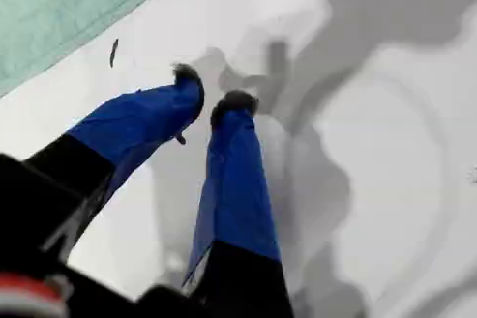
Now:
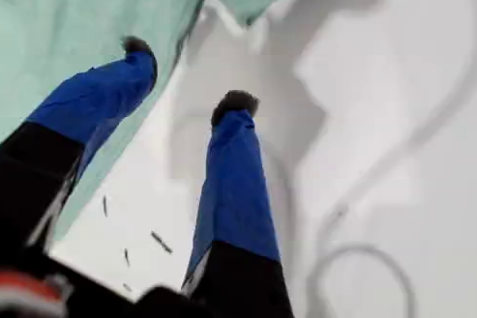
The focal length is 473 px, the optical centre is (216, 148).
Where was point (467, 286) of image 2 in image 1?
out of view
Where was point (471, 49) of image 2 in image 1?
out of view
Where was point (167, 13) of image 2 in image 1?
out of view
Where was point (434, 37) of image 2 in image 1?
out of view
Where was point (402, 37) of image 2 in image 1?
out of view
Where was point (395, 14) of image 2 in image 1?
out of view
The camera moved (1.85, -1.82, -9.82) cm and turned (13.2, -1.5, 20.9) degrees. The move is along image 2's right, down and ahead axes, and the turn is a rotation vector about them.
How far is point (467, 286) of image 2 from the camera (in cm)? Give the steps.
Same point in image 1: out of view, so can't triangulate
Depth by eye: about 23.0 cm
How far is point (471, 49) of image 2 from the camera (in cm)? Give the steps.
Same point in image 1: out of view, so can't triangulate
Depth by eye: about 21.2 cm
